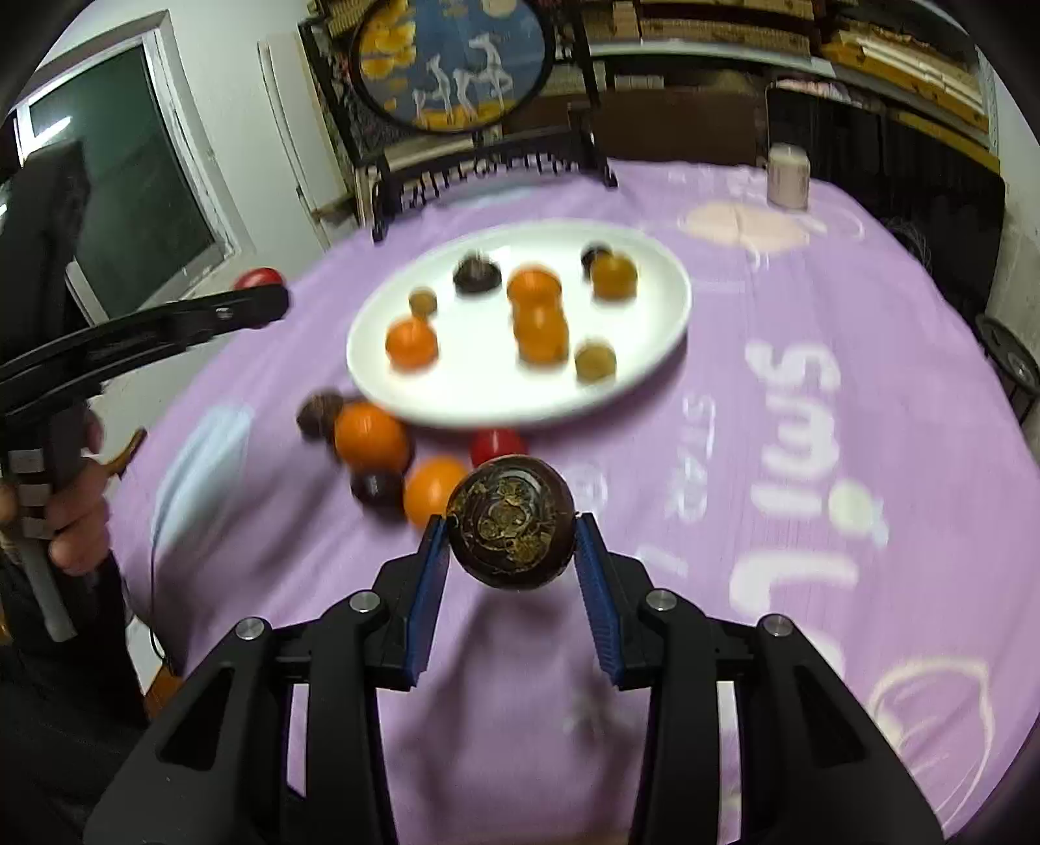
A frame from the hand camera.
Using a depth slice that isolates whichever of the dark plum and the dark brown mottled fruit located at (510, 521) is nearer, would the slice contain the dark brown mottled fruit located at (510, 521)? Return JSON.
Answer: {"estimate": "yes"}
First claim: the dark brown mottled fruit located at (510, 521) is nearer the camera than the dark plum. Second claim: the dark plum is nearer the camera than the dark brown mottled fruit located at (510, 521). Which is false, the second claim or the first claim? Return JSON.
Answer: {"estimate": "the second claim"}
